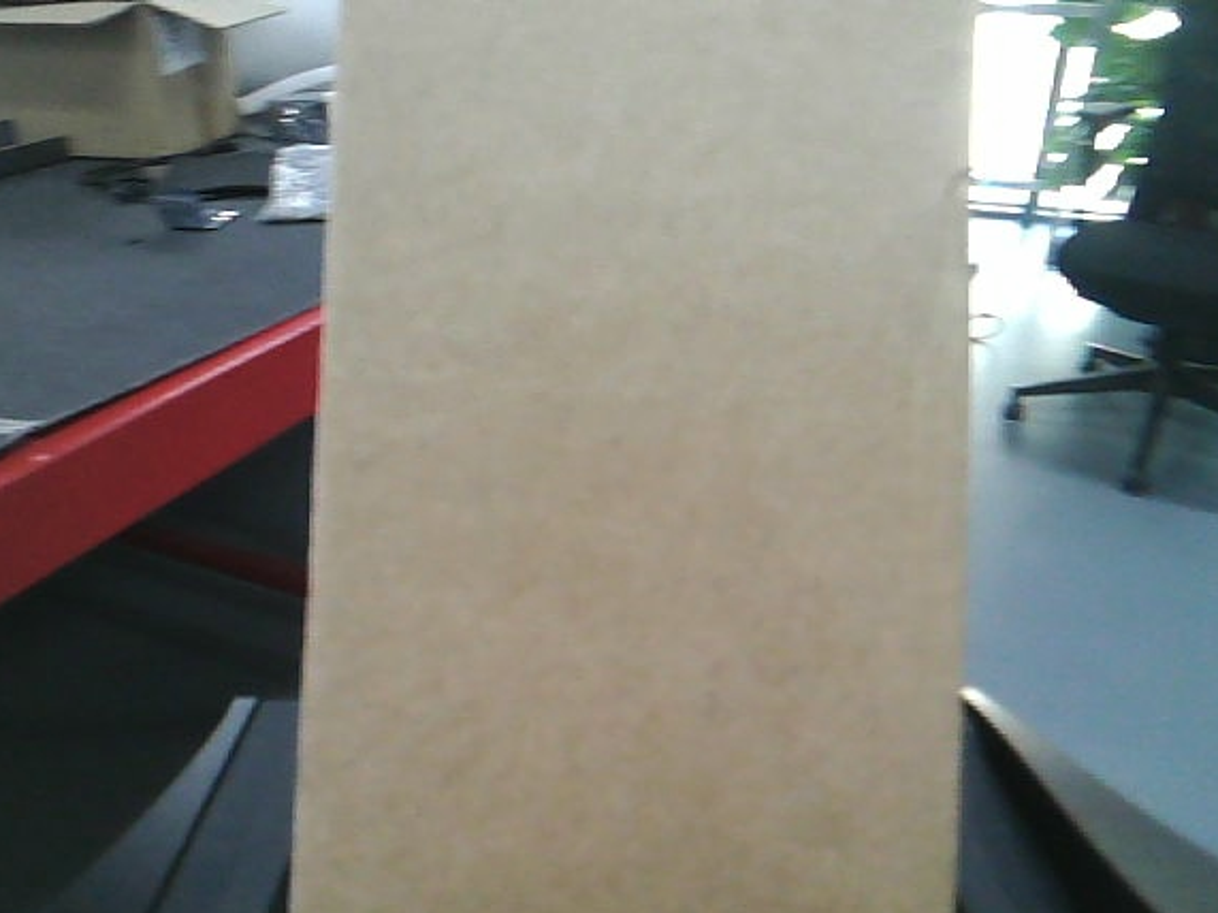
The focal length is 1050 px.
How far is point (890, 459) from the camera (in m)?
0.08
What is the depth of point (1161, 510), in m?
2.32
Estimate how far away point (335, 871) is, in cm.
7.8
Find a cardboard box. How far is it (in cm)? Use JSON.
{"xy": [636, 491], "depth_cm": 8.0}
